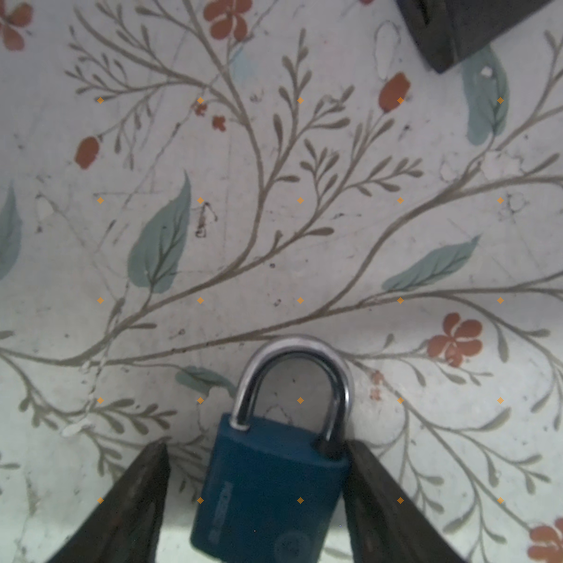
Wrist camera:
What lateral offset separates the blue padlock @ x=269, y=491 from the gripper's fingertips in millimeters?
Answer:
5 mm to the right
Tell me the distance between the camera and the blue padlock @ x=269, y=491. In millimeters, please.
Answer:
84 mm
